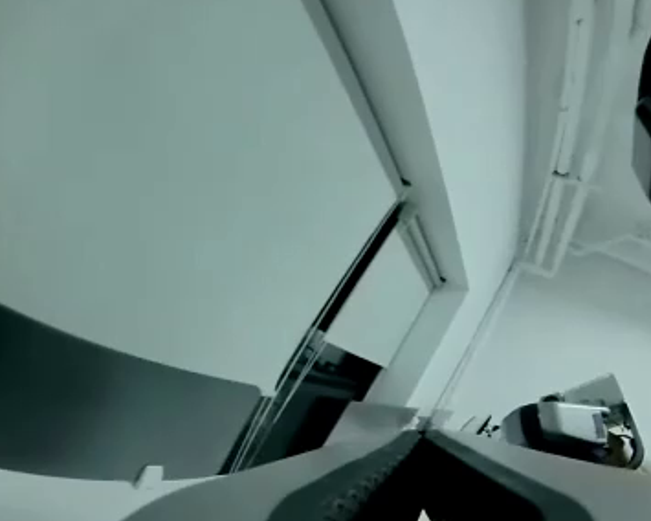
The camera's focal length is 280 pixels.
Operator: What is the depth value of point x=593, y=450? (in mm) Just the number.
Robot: 101
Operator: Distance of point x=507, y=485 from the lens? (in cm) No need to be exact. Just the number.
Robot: 5
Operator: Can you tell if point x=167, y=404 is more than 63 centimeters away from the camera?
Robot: No
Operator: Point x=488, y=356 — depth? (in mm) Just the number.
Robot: 1407
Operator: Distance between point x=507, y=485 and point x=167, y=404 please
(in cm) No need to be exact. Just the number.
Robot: 49
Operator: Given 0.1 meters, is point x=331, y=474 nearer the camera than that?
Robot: Yes
